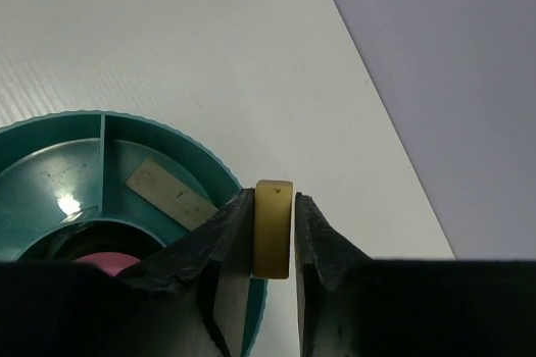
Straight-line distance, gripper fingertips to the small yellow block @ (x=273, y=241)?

approx. 17mm

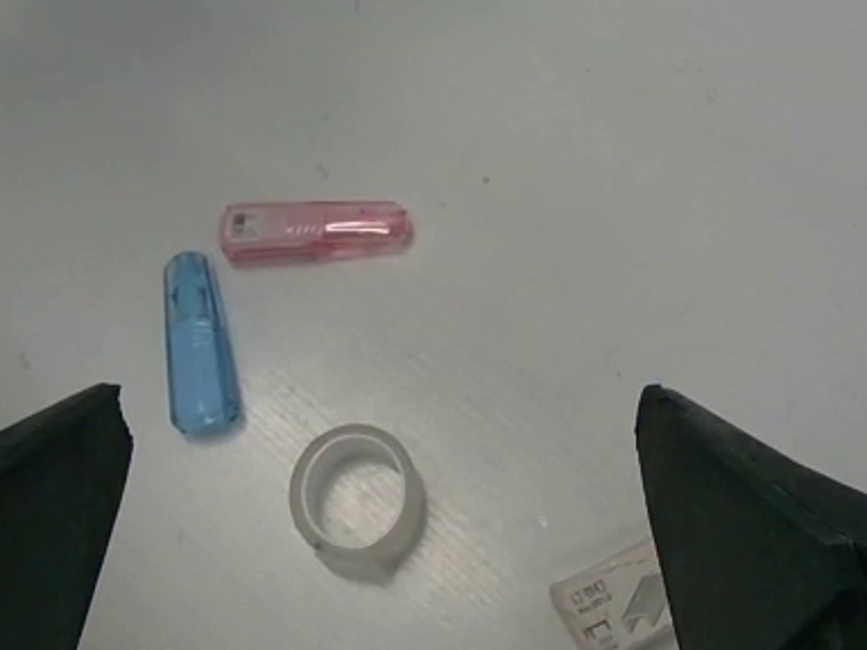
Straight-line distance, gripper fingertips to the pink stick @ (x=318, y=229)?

approx. 252mm

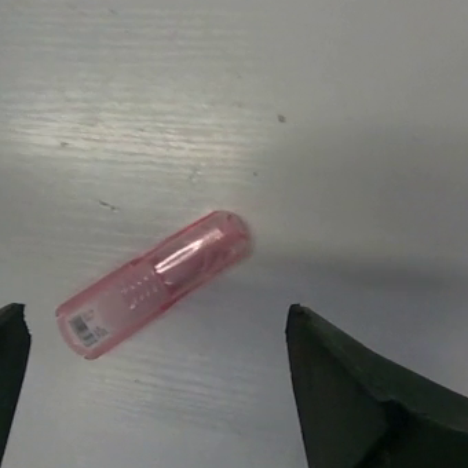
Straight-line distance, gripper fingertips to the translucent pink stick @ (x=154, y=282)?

approx. 62mm

